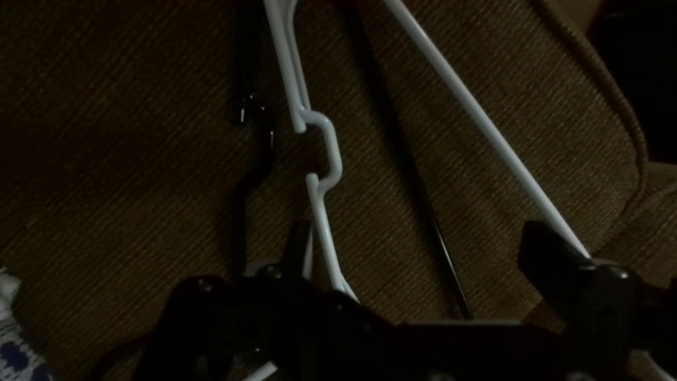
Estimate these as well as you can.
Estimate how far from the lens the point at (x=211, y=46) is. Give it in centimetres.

About 20.3 cm.

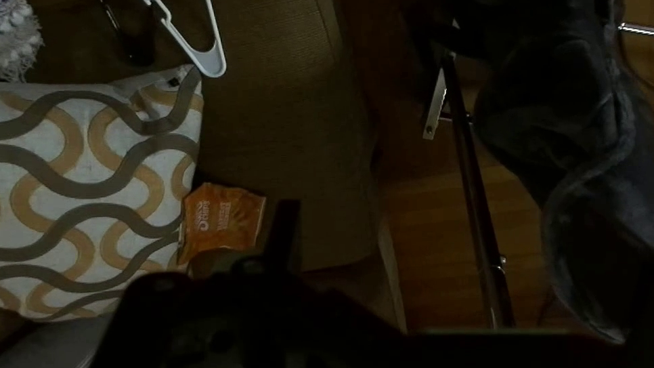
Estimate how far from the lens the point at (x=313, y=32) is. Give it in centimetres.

About 68.3 cm.

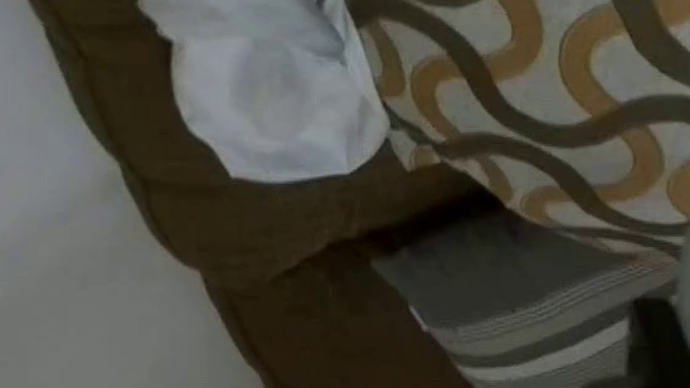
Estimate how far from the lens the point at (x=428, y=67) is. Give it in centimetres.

About 61.5 cm.

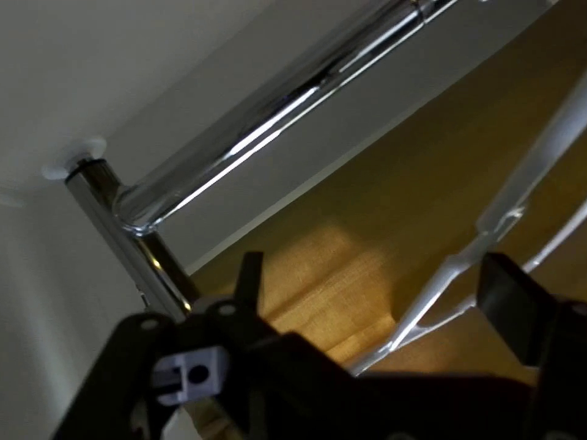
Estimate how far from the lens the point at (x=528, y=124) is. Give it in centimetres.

About 122.1 cm.

